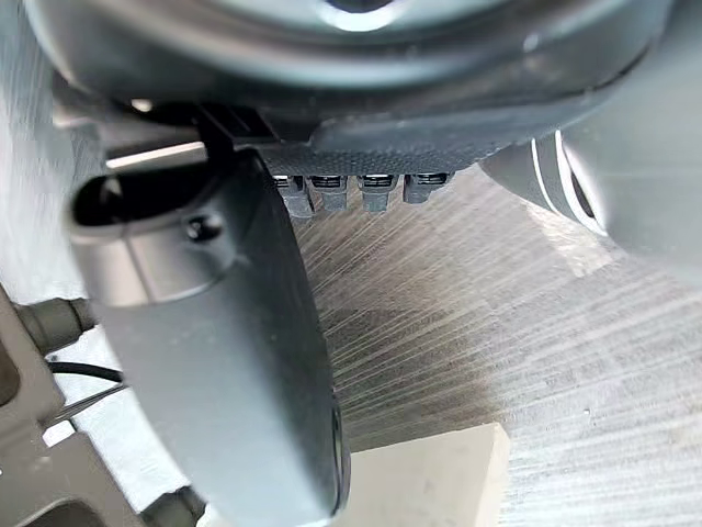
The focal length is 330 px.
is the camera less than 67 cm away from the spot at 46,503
yes

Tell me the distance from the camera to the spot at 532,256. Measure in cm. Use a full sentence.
The estimated depth of the spot at 532,256 from the camera is 63.0 cm.

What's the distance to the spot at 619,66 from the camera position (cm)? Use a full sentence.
In this image, the depth of the spot at 619,66 is roughly 5.3 cm.

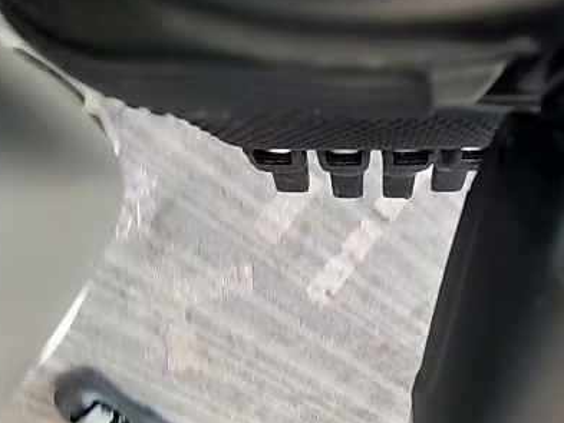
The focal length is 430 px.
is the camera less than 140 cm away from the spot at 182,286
yes

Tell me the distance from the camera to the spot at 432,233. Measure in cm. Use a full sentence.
The estimated depth of the spot at 432,233 from the camera is 64.3 cm.

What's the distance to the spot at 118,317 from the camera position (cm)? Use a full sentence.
In this image, the depth of the spot at 118,317 is roughly 58.7 cm.

